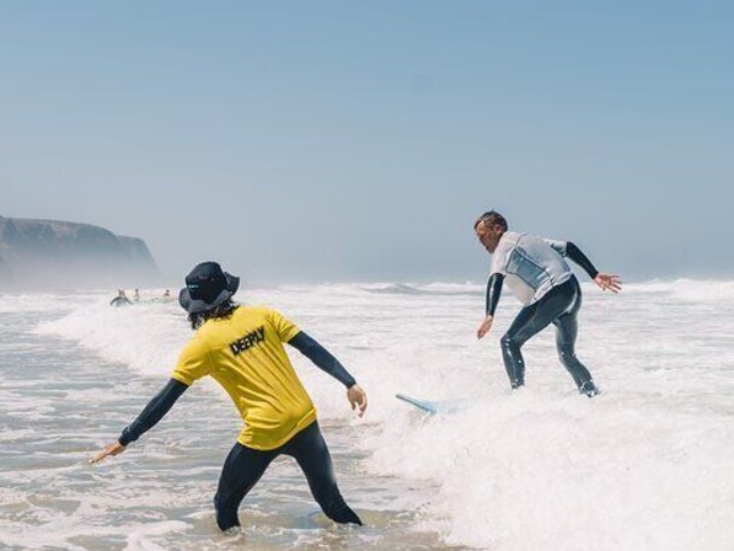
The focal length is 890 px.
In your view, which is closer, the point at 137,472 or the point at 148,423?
the point at 148,423

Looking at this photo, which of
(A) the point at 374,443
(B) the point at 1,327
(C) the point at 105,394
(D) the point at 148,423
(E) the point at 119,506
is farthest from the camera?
(B) the point at 1,327

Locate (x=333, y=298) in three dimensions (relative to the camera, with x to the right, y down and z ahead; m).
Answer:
(-2.37, 1.64, 63.55)

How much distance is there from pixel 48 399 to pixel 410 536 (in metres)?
8.48

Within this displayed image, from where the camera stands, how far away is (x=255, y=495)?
23.2 ft

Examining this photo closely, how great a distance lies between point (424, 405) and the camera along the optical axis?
9114 mm

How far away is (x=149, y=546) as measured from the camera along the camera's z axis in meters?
5.62

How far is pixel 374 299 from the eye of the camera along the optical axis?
6160cm

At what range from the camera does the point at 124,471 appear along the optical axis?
8051 mm

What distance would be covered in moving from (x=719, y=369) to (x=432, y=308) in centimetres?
3153

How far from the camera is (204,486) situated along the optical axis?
24.3 ft

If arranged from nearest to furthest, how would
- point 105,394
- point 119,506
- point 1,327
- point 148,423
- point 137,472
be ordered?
point 148,423 < point 119,506 < point 137,472 < point 105,394 < point 1,327

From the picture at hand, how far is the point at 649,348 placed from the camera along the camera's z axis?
17.3 m

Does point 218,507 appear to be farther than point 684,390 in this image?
No

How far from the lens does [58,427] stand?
407 inches

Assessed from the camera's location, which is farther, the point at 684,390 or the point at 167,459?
the point at 684,390

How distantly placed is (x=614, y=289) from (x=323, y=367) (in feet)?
15.6

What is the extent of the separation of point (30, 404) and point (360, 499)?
6955 millimetres

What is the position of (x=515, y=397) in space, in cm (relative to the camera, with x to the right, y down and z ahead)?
(147, 121, 874)

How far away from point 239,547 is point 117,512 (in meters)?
1.40

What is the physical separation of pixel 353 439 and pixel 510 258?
2678 millimetres

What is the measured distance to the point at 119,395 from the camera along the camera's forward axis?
13379mm

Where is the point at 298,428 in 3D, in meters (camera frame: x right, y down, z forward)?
(-0.42, 0.94, 5.46)
